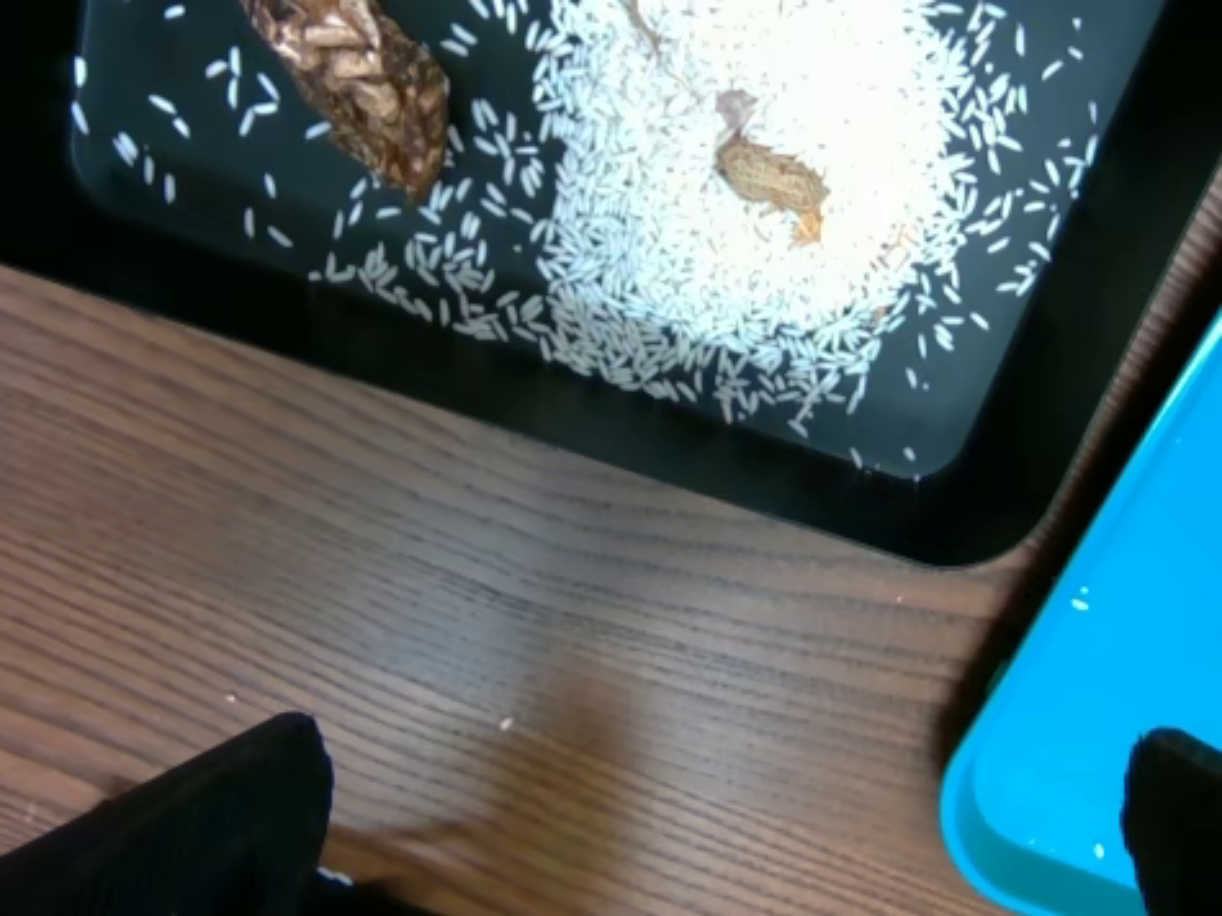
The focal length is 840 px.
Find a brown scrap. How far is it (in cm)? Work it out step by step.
Location: (371, 81)
Opposite edges: (317, 110), (415, 43)
Apparent span = √((415 - 317)² + (110 - 43)²) = 119 px
Physical span ≈ 2.7 cm
Distance from the camera = focal length × physical span / apparent span = 840 × 2.7 / 119 = 19.1 cm
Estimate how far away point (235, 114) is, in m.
0.205
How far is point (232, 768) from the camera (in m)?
0.078
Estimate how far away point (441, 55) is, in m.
0.202
